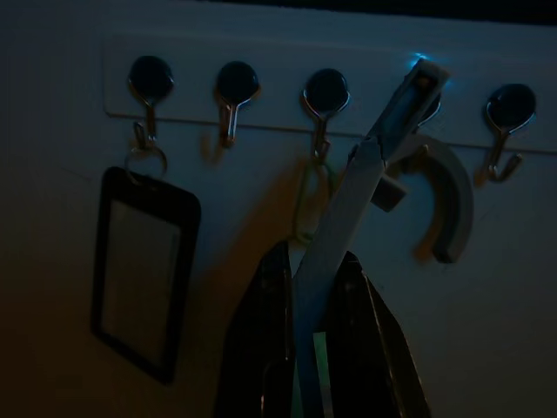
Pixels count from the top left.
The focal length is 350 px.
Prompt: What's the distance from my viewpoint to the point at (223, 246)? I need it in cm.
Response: around 17 cm

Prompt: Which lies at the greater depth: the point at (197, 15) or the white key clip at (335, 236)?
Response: the point at (197, 15)

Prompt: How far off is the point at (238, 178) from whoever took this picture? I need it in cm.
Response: around 16 cm

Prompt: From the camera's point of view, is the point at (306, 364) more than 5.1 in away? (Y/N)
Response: N

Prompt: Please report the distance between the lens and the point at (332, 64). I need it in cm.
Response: around 15 cm

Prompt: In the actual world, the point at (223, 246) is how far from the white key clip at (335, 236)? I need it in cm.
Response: around 9 cm

